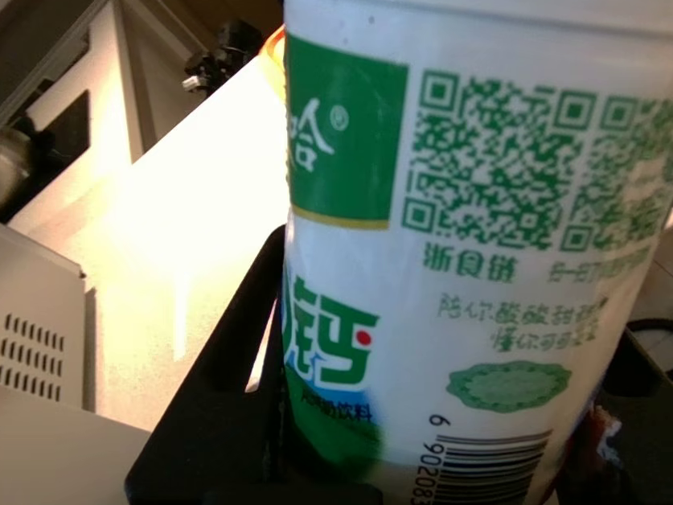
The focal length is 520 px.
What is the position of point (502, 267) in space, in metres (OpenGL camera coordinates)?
(0.017, -0.002, -0.054)

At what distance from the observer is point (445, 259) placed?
0.054 meters

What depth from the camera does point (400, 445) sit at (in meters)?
0.067

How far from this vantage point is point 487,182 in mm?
50

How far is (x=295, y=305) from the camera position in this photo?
0.227ft

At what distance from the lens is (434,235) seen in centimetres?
5.3

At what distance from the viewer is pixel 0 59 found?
0.215 metres

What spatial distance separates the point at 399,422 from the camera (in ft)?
0.214

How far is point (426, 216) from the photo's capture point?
0.053m

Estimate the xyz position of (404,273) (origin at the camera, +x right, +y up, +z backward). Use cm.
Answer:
(0.7, -0.2, -5.6)

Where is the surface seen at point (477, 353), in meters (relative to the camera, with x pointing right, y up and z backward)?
(0.016, -0.012, -0.059)

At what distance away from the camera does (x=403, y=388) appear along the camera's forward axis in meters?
0.063
